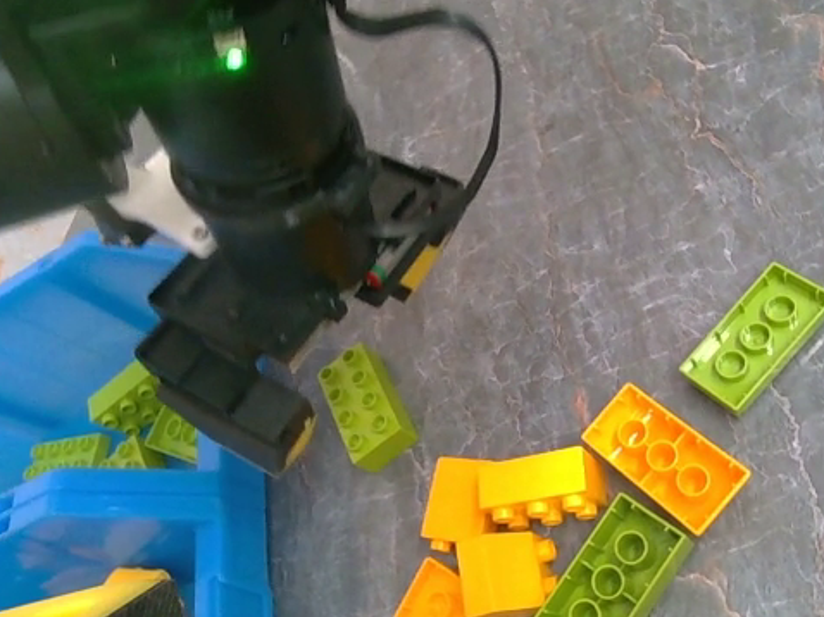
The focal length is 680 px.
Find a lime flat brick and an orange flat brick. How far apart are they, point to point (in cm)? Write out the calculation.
Lime flat brick: at (616, 583), depth ≈ 27.2 cm
Orange flat brick: at (664, 457), depth ≈ 27.6 cm
Gap across the image ≈ 5.4 cm
Depth gap = 27.6 − 27.2 = 0.4 cm
Straight-line distance = √(gap across the image² + depth gap²) = √(5.4² + 0.4²) = 5.4 cm
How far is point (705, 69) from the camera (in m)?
0.373
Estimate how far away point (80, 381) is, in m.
0.431
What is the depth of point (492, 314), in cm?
36.7
